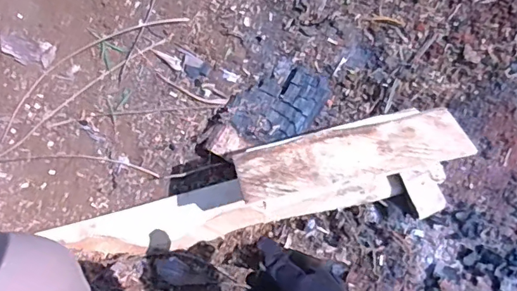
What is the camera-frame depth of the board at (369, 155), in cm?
65.9
